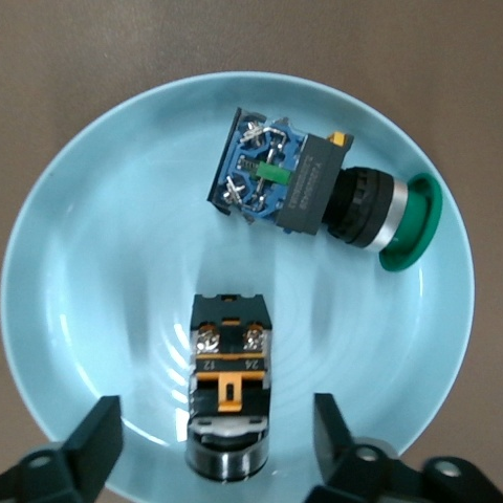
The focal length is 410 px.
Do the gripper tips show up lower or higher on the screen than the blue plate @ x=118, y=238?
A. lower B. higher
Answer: A
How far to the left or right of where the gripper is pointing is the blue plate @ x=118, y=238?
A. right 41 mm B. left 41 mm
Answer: B
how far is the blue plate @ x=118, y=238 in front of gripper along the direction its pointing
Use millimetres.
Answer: 6 mm
